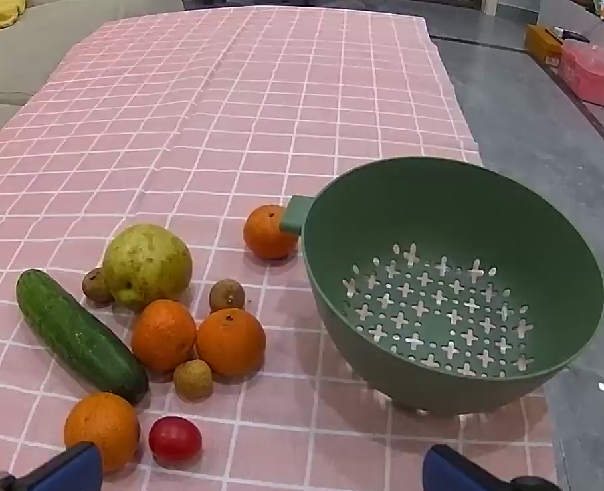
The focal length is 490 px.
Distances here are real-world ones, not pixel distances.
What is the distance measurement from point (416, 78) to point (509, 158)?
0.761m

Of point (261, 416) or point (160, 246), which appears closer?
point (261, 416)

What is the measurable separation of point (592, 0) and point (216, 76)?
2.165 metres

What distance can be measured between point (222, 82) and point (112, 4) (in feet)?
2.470

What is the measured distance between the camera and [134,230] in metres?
0.337

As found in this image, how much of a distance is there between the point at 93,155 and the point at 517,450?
20.03 inches

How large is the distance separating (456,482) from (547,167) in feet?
4.669

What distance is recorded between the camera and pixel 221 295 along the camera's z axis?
13.52 inches

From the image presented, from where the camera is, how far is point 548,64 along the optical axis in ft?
6.566

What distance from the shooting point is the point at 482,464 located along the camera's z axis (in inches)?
10.71

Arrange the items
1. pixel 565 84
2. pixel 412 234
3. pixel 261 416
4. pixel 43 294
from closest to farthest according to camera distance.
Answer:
pixel 261 416
pixel 43 294
pixel 412 234
pixel 565 84

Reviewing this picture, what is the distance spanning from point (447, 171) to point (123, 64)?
23.77 inches

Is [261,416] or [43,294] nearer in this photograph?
[261,416]

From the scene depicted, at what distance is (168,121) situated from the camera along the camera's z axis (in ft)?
1.912

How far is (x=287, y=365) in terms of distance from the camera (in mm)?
326

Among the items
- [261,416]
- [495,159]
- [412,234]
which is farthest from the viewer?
[495,159]

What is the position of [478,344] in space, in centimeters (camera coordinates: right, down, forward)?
(12.8, 6.8, 34.2)

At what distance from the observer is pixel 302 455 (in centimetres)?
27.7

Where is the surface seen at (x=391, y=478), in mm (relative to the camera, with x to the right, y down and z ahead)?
(55, 134, 267)

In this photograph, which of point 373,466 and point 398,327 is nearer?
point 373,466

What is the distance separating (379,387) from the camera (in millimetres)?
282

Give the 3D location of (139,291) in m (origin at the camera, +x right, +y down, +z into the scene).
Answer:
(-0.109, 0.029, 0.321)

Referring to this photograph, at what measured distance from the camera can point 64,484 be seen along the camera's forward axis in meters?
0.092
